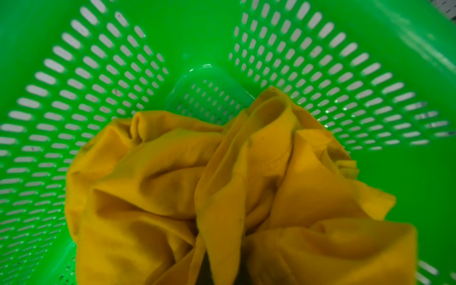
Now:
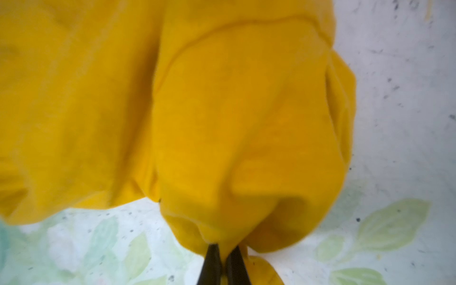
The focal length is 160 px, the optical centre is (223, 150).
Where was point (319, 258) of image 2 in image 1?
out of view
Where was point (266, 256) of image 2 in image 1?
out of view
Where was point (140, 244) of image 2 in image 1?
out of view
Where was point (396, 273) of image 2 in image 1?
out of view
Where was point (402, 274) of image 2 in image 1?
out of view
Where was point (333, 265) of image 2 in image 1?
out of view
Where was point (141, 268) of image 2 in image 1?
out of view
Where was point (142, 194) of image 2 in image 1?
out of view
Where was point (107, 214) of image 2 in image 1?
out of view
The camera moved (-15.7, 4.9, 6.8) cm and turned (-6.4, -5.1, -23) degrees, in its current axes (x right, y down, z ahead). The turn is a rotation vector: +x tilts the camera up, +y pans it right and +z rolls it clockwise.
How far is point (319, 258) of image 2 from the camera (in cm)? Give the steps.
Match in image 1: out of view, so can't triangulate
Estimated depth: about 12.2 cm
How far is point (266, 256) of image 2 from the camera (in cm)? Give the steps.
Match in image 1: out of view, so can't triangulate
Estimated depth: about 12.7 cm
